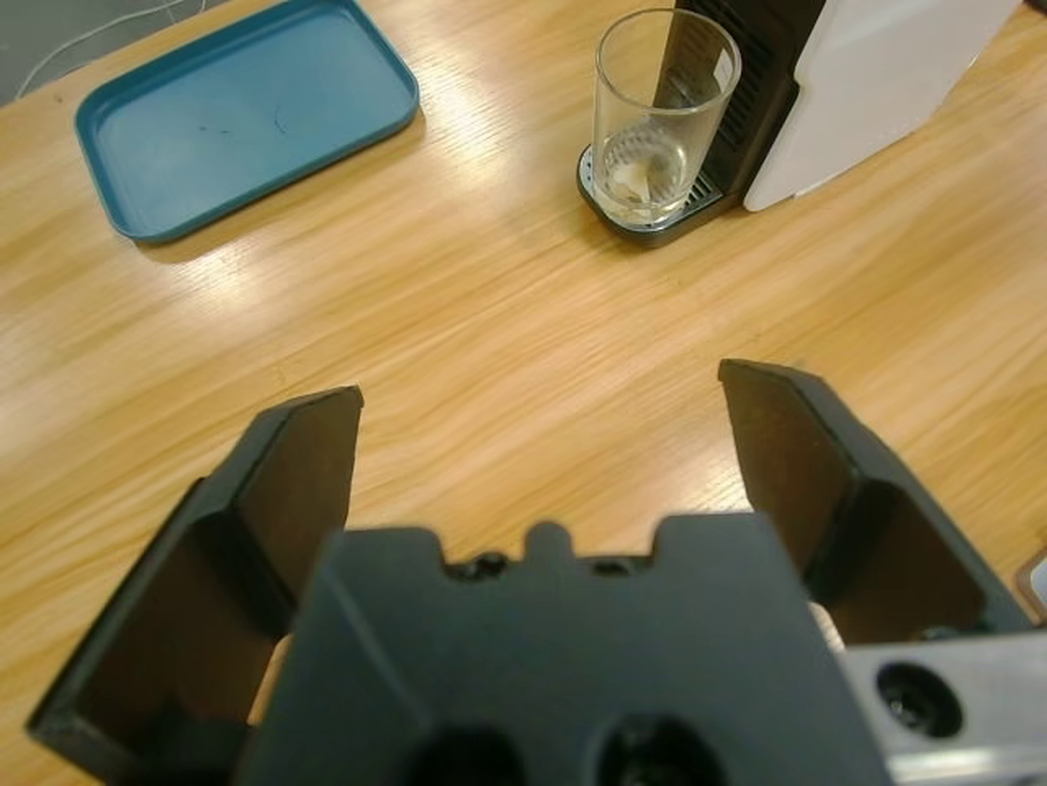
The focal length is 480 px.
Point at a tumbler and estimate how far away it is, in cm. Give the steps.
Position in the image: (663, 115)
Edge pixels: (594, 111), (722, 118)
Span in the image = sqrt((722 - 594)**2 + (118 - 111)**2) = 128 px
Actual span ~ 6.6 cm
Distance from the camera = focal length * actual span / span in the image = 480 * 6.6 / 128 = 24.8 cm
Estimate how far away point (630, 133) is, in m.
0.253
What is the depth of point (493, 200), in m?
0.347
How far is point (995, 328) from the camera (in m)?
0.317
